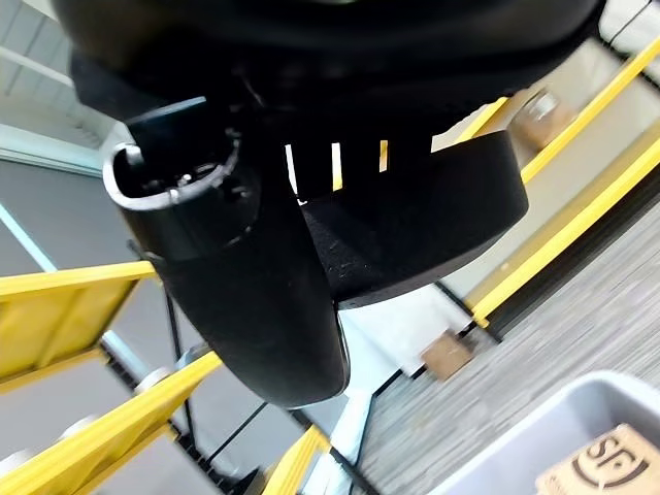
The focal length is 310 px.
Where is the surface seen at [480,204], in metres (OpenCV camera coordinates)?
(0.042, -0.015, 0.087)

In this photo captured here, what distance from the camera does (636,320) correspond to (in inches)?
32.58

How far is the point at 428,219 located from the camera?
0.272ft

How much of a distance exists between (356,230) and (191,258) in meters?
0.042

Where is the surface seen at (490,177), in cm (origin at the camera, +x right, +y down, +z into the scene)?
(4.7, -2.3, 9.0)

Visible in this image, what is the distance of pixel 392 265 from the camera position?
0.083 meters

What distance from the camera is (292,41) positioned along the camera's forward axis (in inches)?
1.84

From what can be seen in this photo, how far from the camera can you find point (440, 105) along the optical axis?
6.2cm

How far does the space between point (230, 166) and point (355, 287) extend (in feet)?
0.148

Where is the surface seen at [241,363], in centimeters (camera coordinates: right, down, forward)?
(-2.4, 2.9, 8.6)

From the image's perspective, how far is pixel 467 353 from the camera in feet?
4.940

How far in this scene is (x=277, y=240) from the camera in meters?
0.069

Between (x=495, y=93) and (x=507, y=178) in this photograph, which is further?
(x=507, y=178)

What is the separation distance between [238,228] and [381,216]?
40 millimetres

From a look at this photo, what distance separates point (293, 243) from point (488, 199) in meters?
0.057

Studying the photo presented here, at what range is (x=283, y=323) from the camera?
0.079 m

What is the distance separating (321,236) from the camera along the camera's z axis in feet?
0.285

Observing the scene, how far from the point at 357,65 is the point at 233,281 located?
4.9 cm

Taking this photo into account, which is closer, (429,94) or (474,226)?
(429,94)

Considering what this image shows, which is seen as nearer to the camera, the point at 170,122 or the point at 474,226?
the point at 170,122
